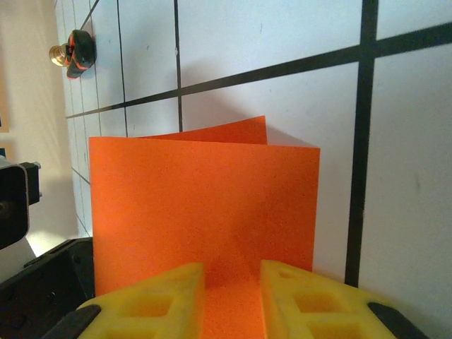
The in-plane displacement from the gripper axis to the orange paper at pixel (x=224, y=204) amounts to 0.1 inches to the left and 0.8 inches up.
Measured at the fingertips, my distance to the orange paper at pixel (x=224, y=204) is 0.9 inches.
